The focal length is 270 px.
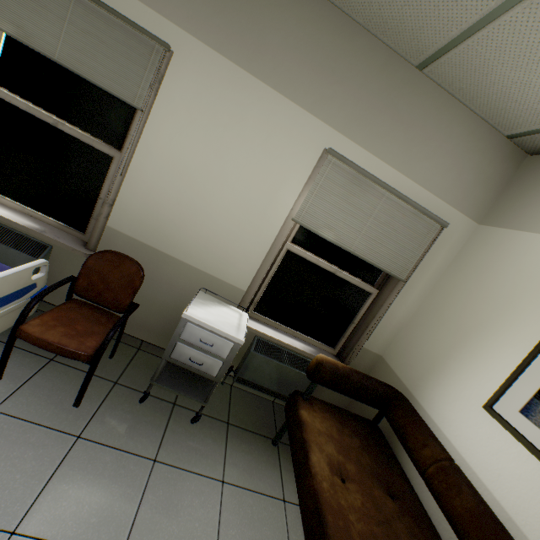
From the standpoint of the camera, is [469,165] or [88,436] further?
[469,165]

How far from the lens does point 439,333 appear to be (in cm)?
241

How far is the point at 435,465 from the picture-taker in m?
1.77

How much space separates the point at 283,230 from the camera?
242 cm

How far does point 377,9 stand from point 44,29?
229cm

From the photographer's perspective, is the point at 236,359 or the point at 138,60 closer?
the point at 138,60

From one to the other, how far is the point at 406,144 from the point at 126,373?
10.2 ft

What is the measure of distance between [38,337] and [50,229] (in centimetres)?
112

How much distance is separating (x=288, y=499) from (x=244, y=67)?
330 cm

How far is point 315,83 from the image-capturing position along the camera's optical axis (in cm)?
213

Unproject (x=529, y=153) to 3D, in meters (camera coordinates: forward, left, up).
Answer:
(2.37, -2.28, 1.02)

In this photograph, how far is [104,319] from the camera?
6.85 feet

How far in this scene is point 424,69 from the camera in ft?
6.87

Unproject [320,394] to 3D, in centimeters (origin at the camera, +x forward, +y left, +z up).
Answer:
(299, -56, -138)

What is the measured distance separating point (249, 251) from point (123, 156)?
126 centimetres

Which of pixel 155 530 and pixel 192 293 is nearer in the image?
pixel 155 530

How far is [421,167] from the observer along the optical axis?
2375mm

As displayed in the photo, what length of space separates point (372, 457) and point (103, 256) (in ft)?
8.53

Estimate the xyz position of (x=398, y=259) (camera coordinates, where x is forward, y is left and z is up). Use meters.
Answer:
(2.56, -1.22, 0.10)

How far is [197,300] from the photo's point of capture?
2.21 metres

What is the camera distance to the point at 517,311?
192 cm

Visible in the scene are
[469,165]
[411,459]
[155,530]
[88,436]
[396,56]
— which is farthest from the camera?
[469,165]

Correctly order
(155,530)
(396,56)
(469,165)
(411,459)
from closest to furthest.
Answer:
(155,530), (411,459), (396,56), (469,165)
